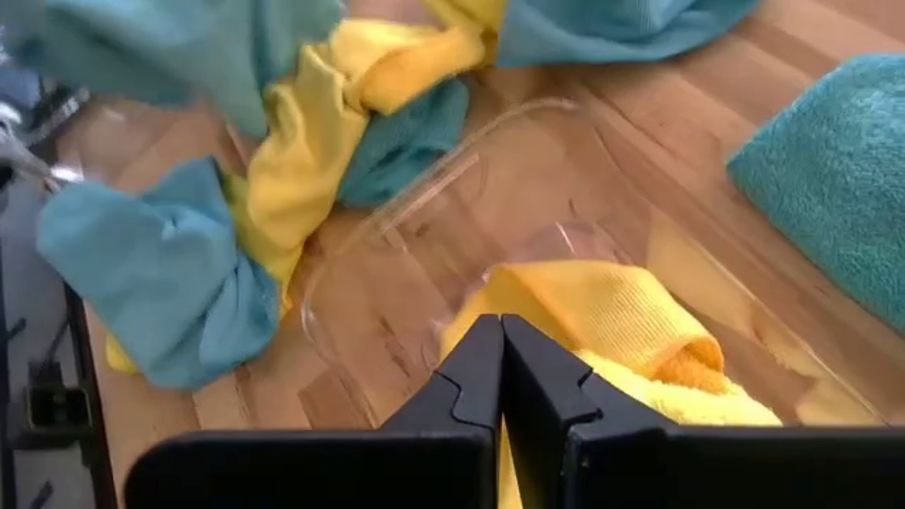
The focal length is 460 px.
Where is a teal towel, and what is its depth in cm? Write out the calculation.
Pixel: (143, 252)
Opposite edges: (119, 192), (213, 379)
Size in the image = sqrt((213 - 119)^2 + (379 - 192)^2) = 209 px
True size ≈ 17.9 cm
Distance = focal length * true size / size in the image = 460 * 17.9 / 209 = 39.4 cm
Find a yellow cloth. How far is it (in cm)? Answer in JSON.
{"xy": [598, 304], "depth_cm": 24.6}
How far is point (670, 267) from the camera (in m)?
0.27
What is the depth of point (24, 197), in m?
0.58
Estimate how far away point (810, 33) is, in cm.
29.0
